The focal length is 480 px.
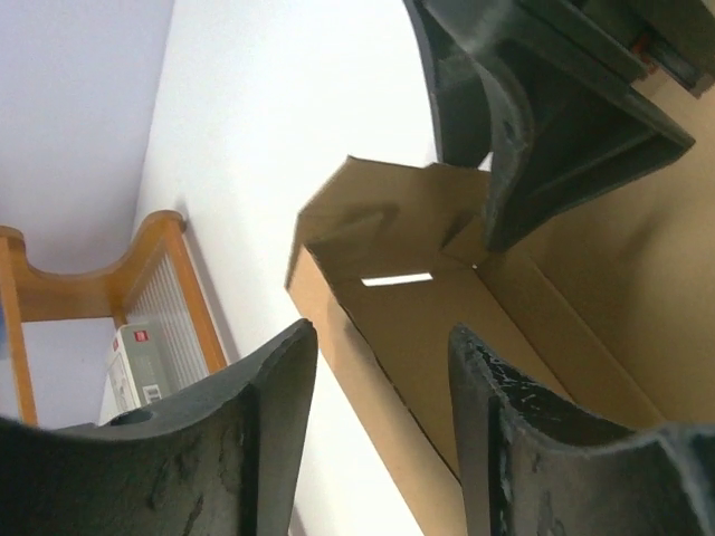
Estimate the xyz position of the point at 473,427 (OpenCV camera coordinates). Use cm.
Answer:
(2.3, 3.2, 9.4)

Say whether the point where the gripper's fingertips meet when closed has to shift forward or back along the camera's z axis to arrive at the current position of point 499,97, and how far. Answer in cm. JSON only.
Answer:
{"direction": "back", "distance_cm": 2.6}

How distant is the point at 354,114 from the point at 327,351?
0.232 meters

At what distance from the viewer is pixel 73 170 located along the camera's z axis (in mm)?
574

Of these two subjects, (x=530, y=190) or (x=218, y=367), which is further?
(x=218, y=367)

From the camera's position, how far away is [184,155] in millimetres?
541

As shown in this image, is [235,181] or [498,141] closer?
[498,141]

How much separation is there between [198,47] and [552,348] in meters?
0.475

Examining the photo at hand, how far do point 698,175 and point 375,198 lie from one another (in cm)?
14.6

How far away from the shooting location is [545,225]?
0.249 meters

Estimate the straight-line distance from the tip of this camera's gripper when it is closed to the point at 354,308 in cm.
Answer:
5.1

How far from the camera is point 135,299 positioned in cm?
59.3

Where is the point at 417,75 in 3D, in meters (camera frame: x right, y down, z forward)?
(0.040, -0.126, 0.314)

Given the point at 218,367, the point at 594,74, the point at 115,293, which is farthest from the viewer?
the point at 115,293

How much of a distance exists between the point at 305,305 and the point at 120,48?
0.515m

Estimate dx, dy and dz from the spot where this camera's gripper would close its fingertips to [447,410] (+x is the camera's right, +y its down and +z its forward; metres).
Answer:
(0.027, 0.036, 0.032)

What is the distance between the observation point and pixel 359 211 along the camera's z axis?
0.596ft

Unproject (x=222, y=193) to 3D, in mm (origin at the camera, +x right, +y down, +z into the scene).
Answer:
(-130, -73, 487)

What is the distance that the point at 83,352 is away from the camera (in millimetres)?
664

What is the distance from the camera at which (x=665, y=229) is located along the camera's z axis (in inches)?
8.23

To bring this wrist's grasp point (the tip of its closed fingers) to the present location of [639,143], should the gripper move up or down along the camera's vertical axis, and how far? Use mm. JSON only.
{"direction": "up", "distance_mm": 58}

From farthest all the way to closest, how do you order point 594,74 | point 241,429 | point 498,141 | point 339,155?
point 339,155 > point 498,141 > point 594,74 > point 241,429

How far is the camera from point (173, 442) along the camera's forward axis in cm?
5.9

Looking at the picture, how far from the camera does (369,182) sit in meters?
0.173

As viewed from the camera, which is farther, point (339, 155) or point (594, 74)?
point (339, 155)

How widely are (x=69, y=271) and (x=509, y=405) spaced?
65.6 cm

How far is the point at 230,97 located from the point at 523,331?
36.3cm
